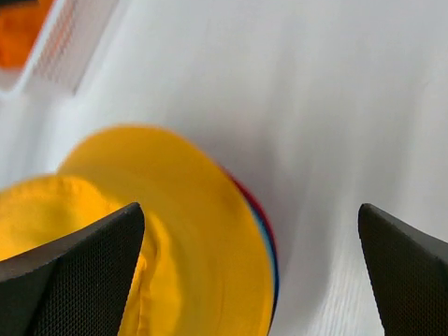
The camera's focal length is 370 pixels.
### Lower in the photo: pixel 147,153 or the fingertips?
the fingertips

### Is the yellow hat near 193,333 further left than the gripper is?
yes

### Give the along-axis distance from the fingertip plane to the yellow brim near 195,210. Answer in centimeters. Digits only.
5.0

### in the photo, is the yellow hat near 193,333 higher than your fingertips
no

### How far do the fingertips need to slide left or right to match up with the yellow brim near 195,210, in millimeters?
33 to the left

